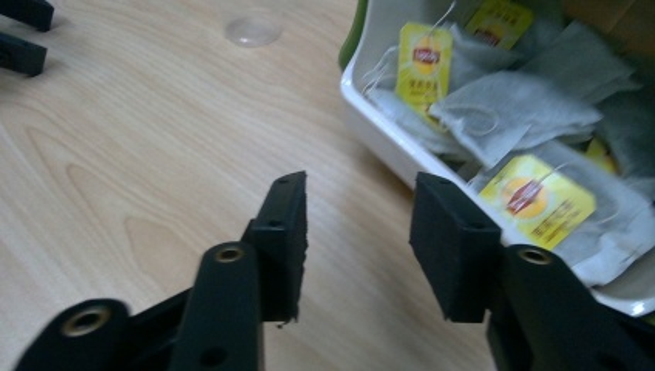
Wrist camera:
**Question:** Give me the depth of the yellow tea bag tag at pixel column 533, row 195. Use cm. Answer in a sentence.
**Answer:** In this image, the depth of the yellow tea bag tag at pixel column 533, row 195 is roughly 12.4 centimeters.

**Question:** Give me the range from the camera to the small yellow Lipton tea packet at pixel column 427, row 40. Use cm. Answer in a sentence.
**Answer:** The distance from the camera to the small yellow Lipton tea packet at pixel column 427, row 40 is 14.9 centimeters.

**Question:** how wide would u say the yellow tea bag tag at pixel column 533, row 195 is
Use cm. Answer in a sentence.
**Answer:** Width-wise, the yellow tea bag tag at pixel column 533, row 195 comes in at 3.2 centimeters.

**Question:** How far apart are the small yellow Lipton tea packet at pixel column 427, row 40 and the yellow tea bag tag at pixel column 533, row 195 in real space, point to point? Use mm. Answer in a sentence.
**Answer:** The real-world distance between the small yellow Lipton tea packet at pixel column 427, row 40 and the yellow tea bag tag at pixel column 533, row 195 is approximately 79 millimeters.

